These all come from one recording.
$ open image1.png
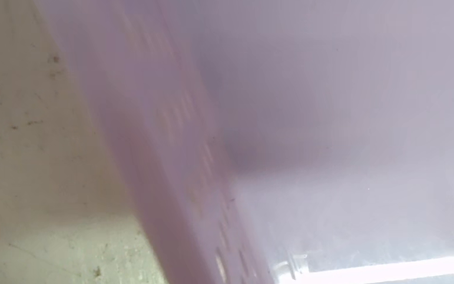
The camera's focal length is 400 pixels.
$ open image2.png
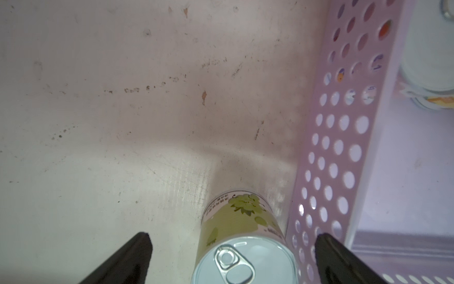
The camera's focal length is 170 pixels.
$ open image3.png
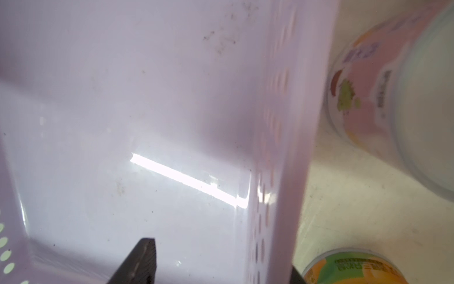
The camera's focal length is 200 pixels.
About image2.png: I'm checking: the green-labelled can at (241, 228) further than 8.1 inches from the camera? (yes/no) no
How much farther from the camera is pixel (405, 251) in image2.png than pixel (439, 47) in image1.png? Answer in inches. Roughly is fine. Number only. 2
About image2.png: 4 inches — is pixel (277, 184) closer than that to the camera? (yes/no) no
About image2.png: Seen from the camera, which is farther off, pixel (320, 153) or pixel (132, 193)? pixel (132, 193)
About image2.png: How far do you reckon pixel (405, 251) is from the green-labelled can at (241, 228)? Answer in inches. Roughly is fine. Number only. 8
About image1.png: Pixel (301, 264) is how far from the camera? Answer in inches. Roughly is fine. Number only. 6
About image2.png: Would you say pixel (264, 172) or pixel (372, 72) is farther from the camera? pixel (264, 172)
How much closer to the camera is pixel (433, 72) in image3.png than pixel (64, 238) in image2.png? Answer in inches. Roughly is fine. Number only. 4
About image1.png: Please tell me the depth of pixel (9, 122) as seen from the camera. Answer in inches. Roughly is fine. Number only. 6
